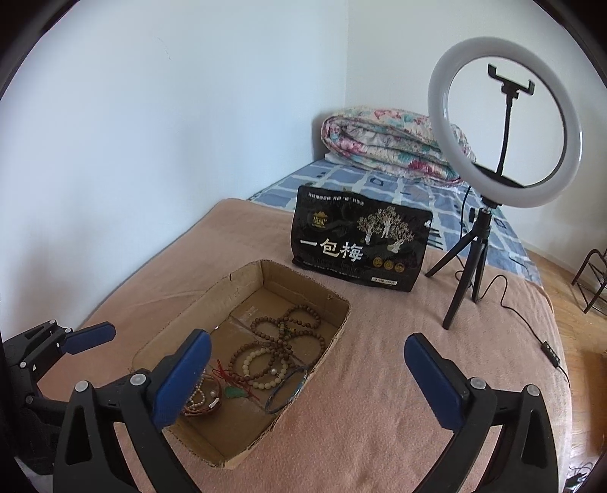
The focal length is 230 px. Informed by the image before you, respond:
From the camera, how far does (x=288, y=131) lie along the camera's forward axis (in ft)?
2.66

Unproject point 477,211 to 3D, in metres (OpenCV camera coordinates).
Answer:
(0.268, -0.082, 0.286)

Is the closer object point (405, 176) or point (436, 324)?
point (436, 324)

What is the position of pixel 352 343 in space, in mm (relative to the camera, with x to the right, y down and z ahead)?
(67, 115, 318)

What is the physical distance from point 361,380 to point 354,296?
0.507ft

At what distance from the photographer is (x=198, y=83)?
0.38 meters

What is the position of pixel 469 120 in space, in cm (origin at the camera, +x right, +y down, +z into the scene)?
(101.0, -88.6, 96.9)

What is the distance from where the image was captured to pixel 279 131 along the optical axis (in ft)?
2.48

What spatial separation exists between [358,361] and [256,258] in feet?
0.90

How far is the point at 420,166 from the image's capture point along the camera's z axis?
35.71 inches

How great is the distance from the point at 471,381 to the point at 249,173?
75.3 cm

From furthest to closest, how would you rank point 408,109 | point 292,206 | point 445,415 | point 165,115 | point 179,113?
point 408,109, point 292,206, point 179,113, point 165,115, point 445,415

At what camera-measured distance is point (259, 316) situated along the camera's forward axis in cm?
34.0

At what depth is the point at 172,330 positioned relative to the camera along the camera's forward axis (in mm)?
256

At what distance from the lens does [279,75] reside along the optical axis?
0.62m

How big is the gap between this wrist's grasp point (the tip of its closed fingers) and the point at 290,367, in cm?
18.0

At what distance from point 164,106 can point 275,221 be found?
1.271 ft

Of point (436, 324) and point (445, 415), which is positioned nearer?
point (445, 415)

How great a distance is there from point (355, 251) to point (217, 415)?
0.33 meters

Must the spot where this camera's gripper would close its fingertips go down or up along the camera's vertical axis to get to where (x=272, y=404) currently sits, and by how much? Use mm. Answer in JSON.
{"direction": "down", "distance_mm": 132}

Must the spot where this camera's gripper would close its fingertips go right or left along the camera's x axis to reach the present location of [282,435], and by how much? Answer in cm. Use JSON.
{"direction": "left", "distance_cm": 2.8}

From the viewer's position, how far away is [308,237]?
16.02 inches

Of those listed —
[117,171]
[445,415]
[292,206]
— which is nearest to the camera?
[445,415]

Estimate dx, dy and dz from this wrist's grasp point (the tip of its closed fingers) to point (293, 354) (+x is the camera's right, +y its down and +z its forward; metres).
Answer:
(-0.017, 0.085, 0.166)

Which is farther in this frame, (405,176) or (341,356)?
(405,176)

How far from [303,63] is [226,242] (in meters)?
0.82

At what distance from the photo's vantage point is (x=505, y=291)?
0.39 m
